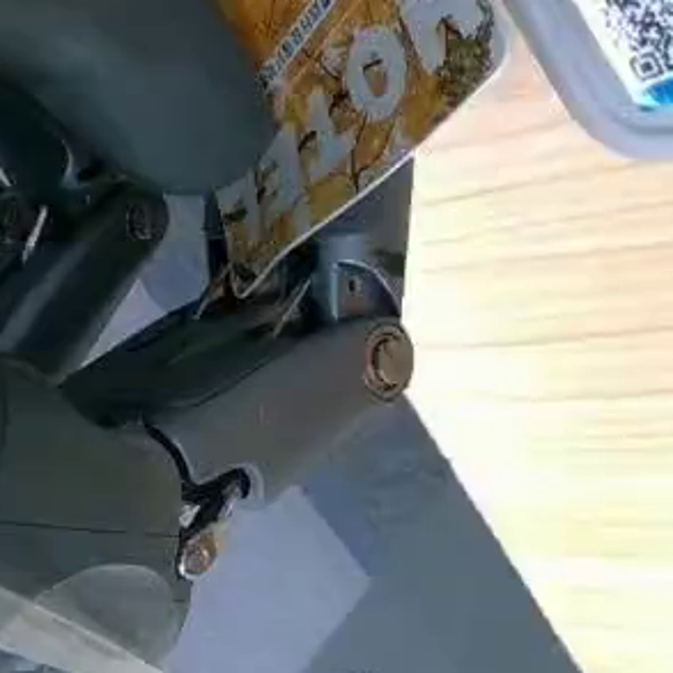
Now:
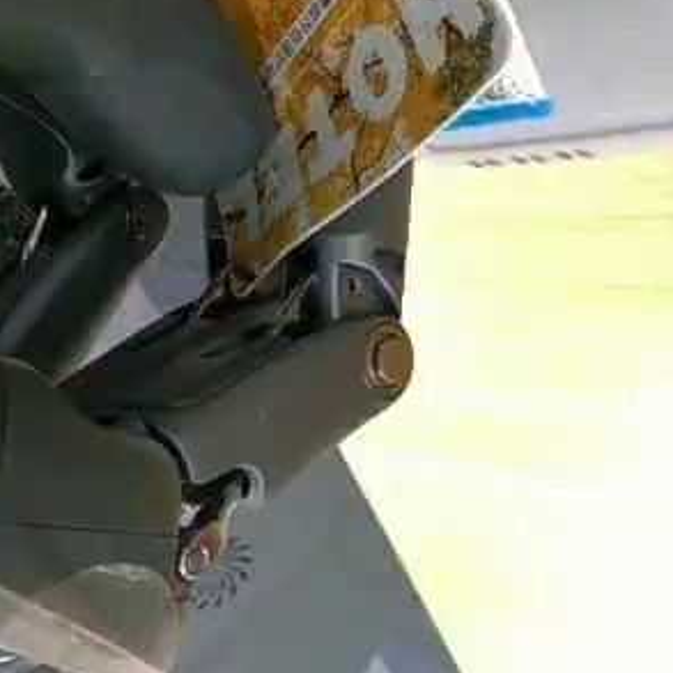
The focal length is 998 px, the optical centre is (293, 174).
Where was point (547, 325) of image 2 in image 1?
out of view
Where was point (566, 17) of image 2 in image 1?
out of view
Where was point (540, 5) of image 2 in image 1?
out of view
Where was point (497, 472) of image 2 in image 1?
out of view
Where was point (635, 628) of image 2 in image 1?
out of view
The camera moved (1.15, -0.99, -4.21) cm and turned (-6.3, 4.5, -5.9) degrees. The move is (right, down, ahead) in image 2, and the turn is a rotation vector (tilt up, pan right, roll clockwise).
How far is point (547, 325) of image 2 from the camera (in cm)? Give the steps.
Same point in image 1: out of view, so can't triangulate
Depth by eye ≈ 21.7 cm
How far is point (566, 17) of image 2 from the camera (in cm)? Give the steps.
Same point in image 1: out of view, so can't triangulate
Depth by eye ≈ 13.4 cm
